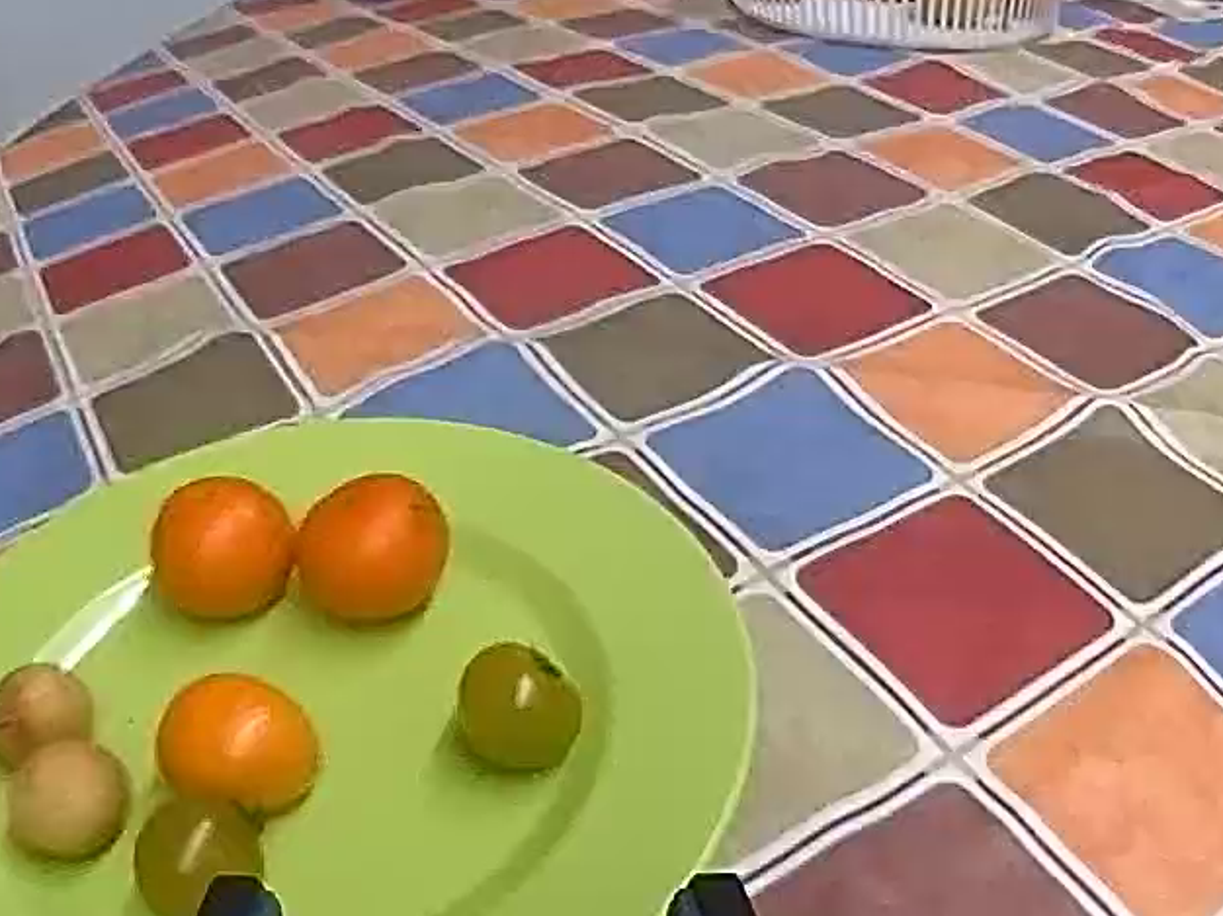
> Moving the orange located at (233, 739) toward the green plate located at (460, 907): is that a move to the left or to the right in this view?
Right.
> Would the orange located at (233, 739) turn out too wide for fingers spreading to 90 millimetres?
No.
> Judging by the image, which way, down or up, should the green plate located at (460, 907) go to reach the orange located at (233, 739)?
Up.
